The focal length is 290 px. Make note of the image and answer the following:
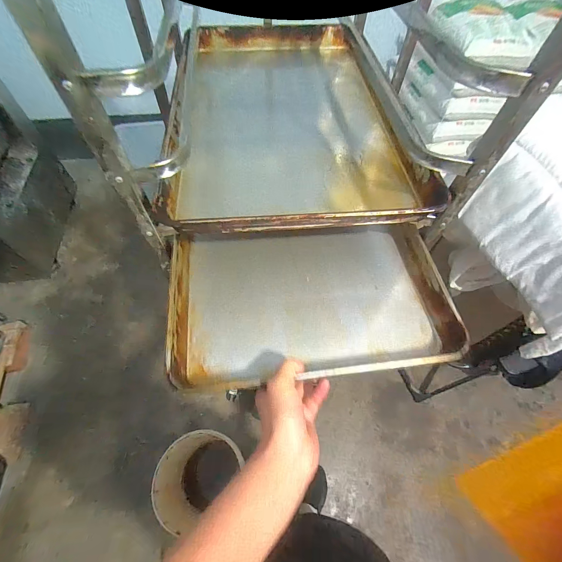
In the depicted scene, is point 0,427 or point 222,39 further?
point 0,427

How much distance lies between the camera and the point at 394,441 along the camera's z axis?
1.417 meters

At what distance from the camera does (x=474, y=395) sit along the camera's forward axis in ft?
4.916

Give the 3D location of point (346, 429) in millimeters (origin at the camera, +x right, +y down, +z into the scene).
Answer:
(314, 706, 1390)

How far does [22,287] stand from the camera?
1.750 metres

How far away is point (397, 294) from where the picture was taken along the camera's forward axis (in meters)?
0.477

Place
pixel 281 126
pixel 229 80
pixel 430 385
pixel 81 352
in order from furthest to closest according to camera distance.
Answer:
pixel 81 352, pixel 430 385, pixel 229 80, pixel 281 126

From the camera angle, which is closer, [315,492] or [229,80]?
[229,80]

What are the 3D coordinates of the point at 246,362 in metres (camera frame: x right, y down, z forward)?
(-0.049, 0.116, 0.415)

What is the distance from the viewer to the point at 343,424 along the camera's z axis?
1393mm

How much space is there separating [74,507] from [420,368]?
178.4cm

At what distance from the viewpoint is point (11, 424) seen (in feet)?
4.565

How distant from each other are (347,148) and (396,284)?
0.253 meters

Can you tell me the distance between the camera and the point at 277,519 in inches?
11.34

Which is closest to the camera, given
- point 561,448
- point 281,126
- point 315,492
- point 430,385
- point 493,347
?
point 561,448

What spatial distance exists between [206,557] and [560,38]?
55.8cm

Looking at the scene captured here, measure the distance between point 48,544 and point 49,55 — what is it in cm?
182.6

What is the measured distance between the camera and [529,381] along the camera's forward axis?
1074 millimetres

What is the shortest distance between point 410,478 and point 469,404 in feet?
1.558

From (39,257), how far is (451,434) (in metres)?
2.527

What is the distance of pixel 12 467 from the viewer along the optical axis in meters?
1.288

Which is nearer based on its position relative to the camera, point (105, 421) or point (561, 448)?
point (561, 448)

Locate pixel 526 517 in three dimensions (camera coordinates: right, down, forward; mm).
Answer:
(277, 267, 329)
